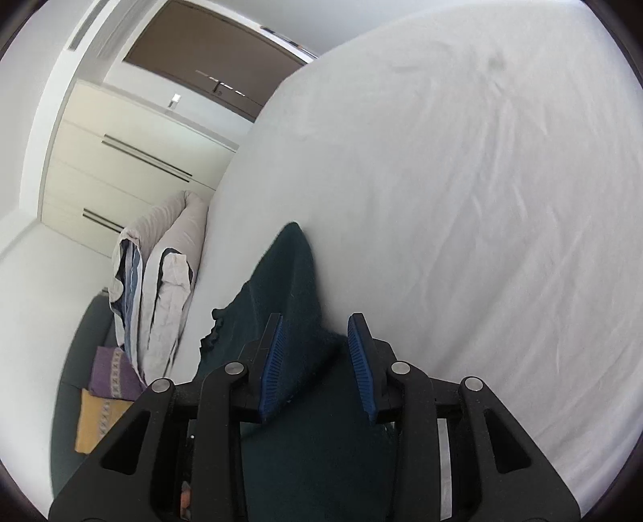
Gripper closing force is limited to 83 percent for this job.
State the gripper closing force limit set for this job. 83 percent
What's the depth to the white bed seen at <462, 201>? 14.5 centimeters
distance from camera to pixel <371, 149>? 24.4 centimeters
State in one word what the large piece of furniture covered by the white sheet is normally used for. Sleeping
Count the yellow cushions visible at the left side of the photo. One yellow cushion
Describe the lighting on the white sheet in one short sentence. The sheet is lit by soft, fairly even light.
